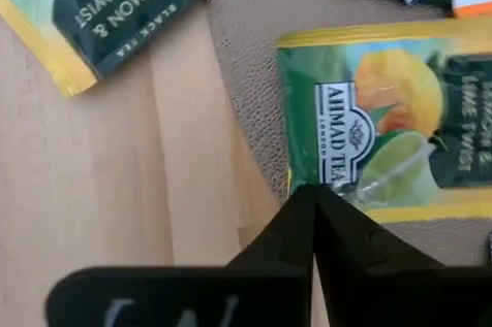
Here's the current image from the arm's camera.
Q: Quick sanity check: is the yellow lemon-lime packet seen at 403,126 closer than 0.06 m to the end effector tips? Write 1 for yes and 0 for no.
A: 1
